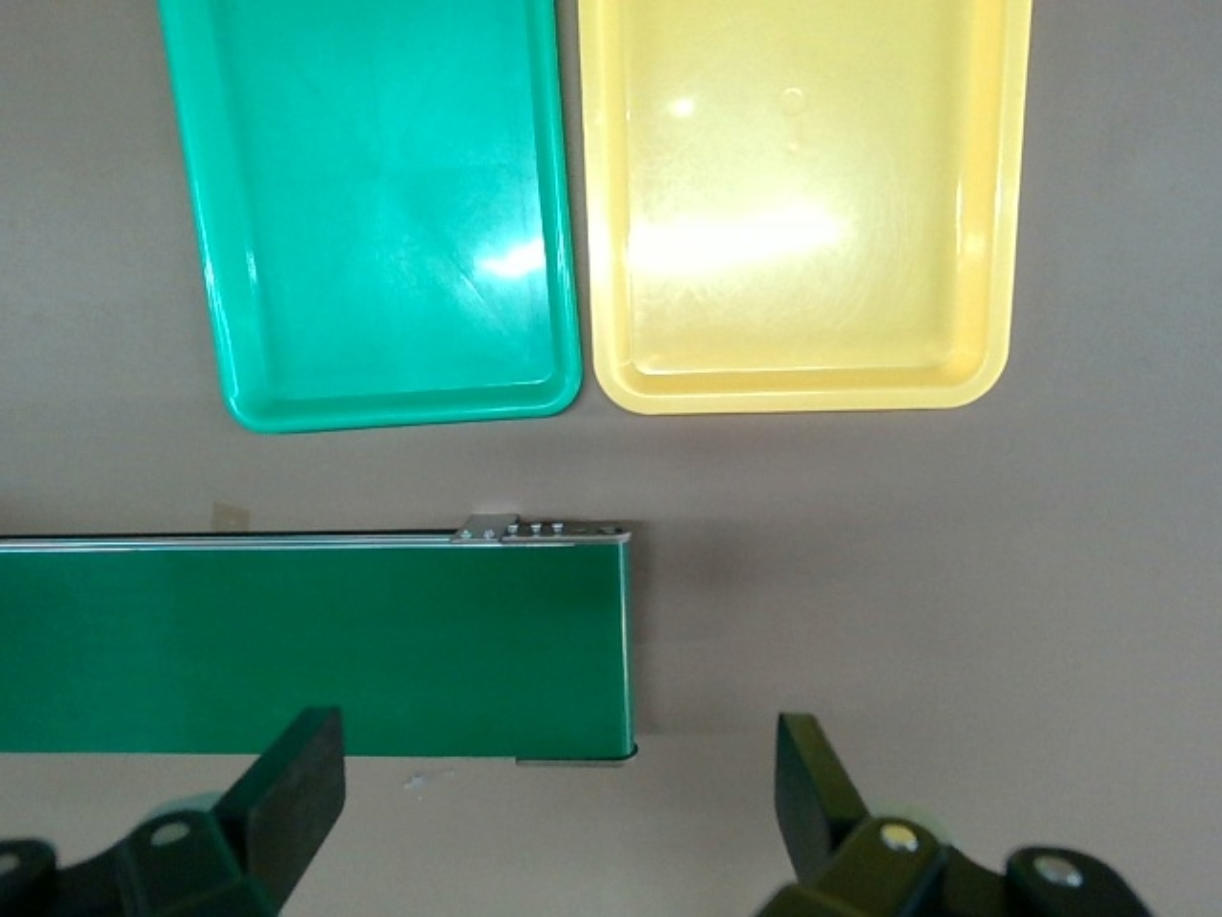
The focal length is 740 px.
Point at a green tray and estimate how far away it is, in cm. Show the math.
Position in the image: (375, 142)
Edges: (197, 219), (565, 192)
Size in the image = √((565 - 197)² + (219 - 192)²) = 369 px
Physical size ≈ 24.9 cm
Depth = focal length · physical size / size in the image = 740 · 24.9 / 369 = 49.9 cm
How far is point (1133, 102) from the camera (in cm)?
45.8
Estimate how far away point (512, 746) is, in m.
0.497
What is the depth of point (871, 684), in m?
0.544
